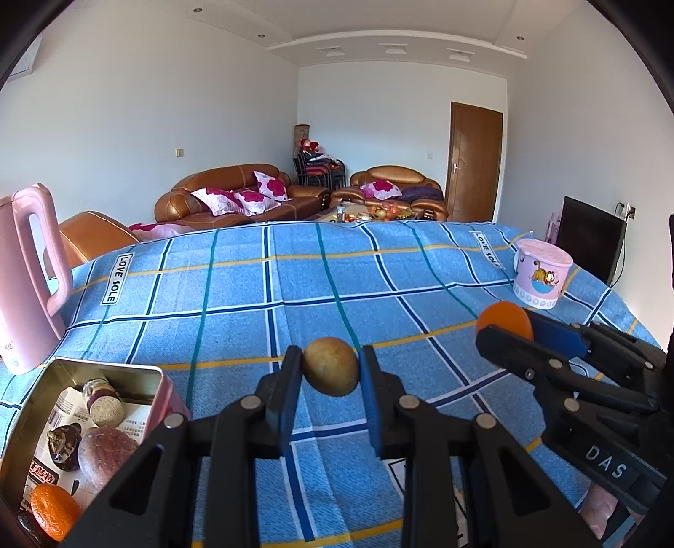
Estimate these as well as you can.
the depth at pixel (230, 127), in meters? 2.586
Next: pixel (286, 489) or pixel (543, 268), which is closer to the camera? pixel (286, 489)
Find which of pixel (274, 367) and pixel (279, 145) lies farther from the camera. pixel (279, 145)
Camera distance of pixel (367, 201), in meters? 2.991
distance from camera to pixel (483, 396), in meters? 0.178
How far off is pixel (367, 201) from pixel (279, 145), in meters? 1.859
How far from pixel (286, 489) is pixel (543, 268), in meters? 0.397
